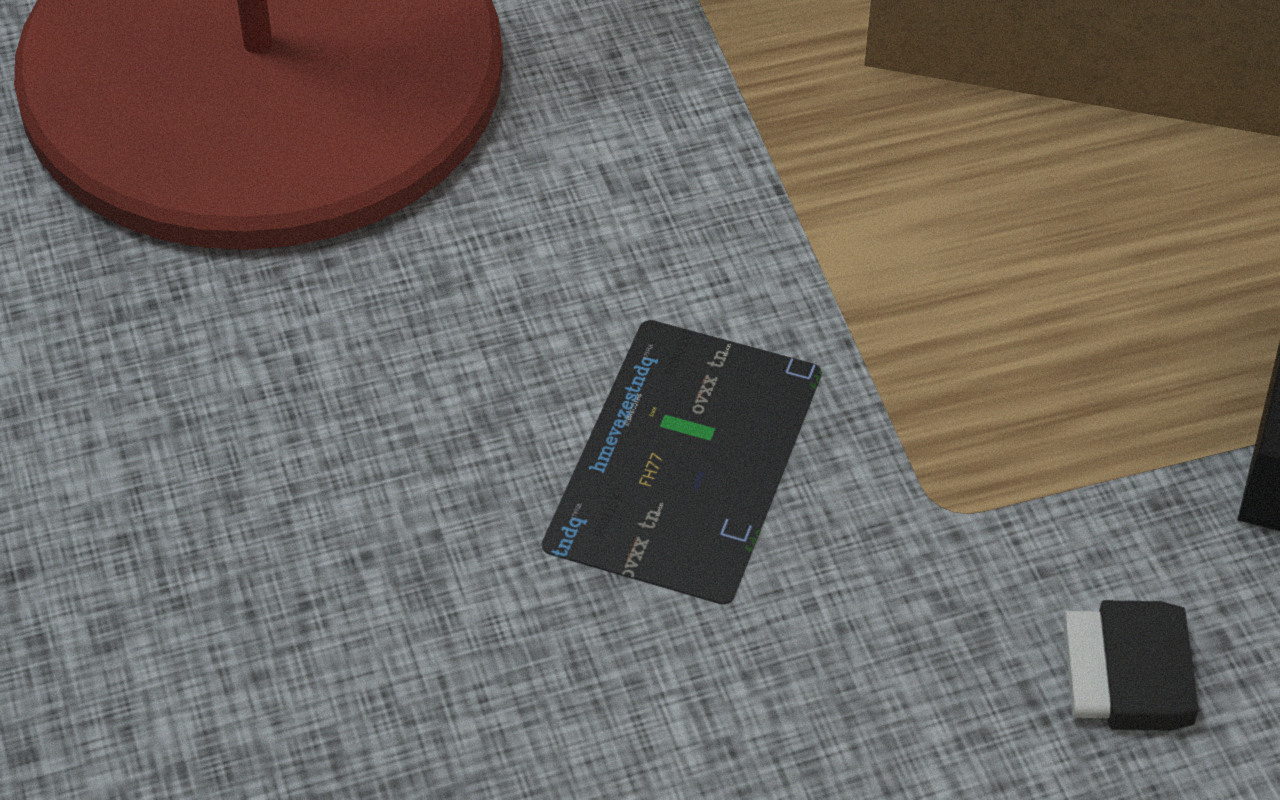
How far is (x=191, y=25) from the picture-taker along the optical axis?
819mm

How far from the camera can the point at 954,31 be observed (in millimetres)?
810

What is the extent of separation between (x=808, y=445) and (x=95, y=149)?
0.229 metres

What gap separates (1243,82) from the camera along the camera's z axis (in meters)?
0.799

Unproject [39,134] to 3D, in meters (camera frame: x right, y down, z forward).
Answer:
(-0.177, -0.078, 0.792)

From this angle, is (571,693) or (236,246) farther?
(236,246)

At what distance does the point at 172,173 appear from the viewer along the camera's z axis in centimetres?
78.1

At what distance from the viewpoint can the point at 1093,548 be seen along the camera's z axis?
717 mm

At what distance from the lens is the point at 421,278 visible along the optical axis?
775mm

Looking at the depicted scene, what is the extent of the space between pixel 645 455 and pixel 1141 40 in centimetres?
20.1

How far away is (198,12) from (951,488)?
27.9cm

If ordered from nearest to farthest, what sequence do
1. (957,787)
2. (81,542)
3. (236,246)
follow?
(957,787) → (81,542) → (236,246)

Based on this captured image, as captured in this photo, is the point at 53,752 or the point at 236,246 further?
the point at 236,246

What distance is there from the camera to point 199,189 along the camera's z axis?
0.777 metres

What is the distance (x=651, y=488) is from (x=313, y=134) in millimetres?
156

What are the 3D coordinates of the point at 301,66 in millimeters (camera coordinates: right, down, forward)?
(-102, -101, 809)

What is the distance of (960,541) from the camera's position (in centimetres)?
71.8

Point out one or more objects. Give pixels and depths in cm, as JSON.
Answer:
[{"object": "plug", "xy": [1131, 665], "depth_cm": 68.4}]
